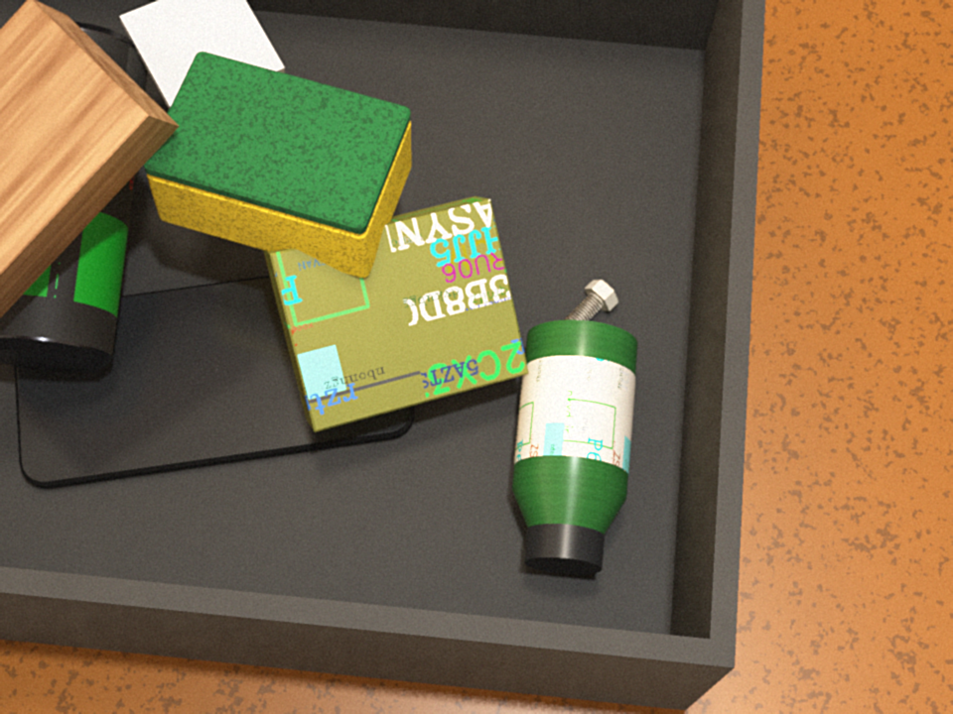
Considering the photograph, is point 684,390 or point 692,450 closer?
point 692,450

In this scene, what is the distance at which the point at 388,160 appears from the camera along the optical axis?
56.0cm

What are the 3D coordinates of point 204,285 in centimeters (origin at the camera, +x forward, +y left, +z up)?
(64.6, 11.5, 3.0)

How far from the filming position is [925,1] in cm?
70.3

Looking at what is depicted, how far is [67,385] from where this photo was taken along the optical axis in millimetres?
630

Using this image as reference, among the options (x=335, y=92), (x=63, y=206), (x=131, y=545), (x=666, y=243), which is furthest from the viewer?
(x=666, y=243)

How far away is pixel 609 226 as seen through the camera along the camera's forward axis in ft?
2.173

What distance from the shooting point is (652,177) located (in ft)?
2.198

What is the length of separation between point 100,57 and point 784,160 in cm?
30.1

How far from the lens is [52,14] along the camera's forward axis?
53.1 cm

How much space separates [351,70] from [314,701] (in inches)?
10.93

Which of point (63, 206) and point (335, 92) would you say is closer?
point (63, 206)

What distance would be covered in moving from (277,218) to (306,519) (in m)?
0.131

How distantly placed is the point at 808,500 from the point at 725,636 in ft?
0.498

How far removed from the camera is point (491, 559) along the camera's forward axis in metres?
0.614

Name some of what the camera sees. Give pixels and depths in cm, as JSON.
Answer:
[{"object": "sponge", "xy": [282, 163], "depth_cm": 55.8}, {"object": "phone", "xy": [179, 394], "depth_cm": 62.9}]

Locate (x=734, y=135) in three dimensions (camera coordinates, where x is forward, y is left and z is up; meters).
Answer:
(0.552, -0.093, 0.080)

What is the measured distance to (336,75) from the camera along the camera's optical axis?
68.7 centimetres
